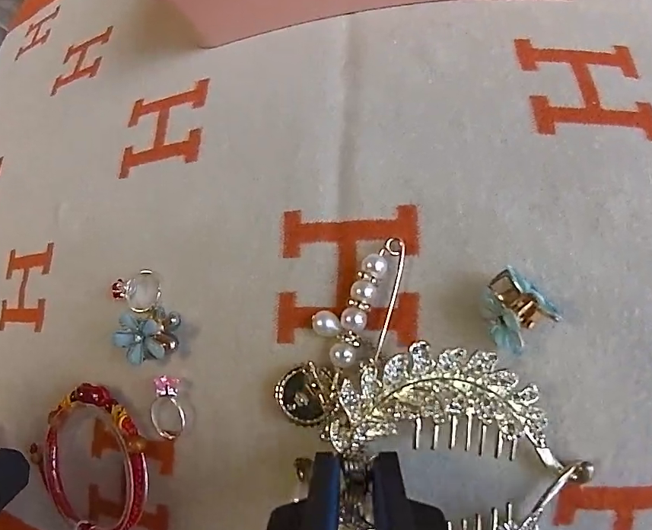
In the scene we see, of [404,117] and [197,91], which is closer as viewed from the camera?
[404,117]

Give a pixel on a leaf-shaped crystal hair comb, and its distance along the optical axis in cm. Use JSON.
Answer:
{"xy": [450, 397], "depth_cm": 12.4}

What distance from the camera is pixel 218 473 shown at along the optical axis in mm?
143

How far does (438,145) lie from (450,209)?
2.4cm

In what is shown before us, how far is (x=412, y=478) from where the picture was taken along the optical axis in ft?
0.400

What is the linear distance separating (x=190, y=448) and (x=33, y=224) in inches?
6.23

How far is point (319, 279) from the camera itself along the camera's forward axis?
0.150 metres

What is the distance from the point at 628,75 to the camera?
0.441 ft

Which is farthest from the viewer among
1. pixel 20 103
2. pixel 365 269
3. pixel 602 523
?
pixel 20 103

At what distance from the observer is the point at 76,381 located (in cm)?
17.7

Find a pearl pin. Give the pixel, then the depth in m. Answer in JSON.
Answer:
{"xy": [364, 298], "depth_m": 0.143}

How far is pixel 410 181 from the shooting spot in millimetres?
149

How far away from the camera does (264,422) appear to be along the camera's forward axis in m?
0.143

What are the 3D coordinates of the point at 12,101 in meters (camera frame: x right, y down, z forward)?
(-0.232, -0.132, 0.276)

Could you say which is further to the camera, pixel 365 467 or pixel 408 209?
pixel 408 209

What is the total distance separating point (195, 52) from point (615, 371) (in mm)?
220

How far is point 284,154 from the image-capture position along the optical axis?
0.169 m

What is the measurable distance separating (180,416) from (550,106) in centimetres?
16.7

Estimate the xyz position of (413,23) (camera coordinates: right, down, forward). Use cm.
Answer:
(3.3, -10.0, 16.9)
